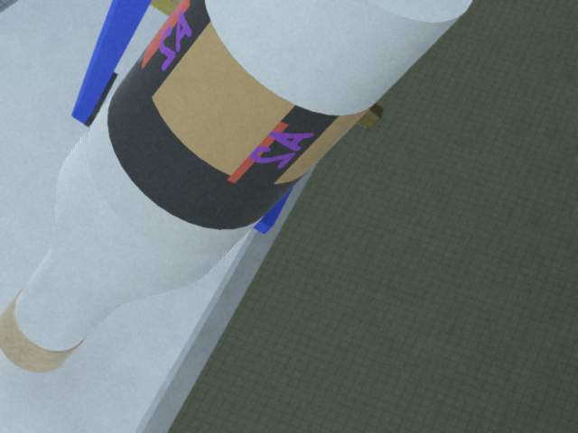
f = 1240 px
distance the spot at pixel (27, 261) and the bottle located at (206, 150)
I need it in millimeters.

approximately 209 mm

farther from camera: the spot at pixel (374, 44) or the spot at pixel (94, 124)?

the spot at pixel (94, 124)

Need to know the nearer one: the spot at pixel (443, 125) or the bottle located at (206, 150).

the bottle located at (206, 150)

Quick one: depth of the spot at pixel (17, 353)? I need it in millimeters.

approximately 457 mm

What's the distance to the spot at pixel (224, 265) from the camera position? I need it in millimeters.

approximately 523 mm

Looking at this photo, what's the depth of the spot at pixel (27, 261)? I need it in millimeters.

approximately 528 mm

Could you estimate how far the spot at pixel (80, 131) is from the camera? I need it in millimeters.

approximately 573 mm

